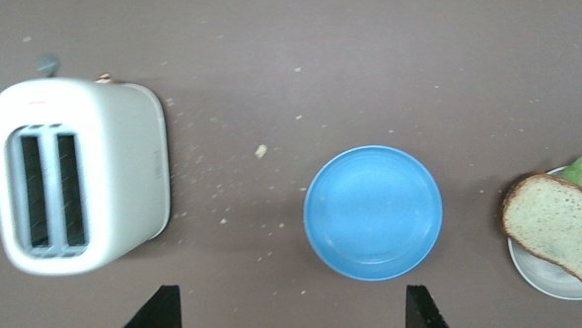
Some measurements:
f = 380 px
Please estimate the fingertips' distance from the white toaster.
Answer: About 355 millimeters.
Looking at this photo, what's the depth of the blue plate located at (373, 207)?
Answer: About 573 millimeters.
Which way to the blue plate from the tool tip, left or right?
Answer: Right.
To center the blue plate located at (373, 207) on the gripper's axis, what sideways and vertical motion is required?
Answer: Right by 91 millimeters / down by 62 millimeters.
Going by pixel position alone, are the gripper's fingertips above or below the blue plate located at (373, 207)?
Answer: Below.
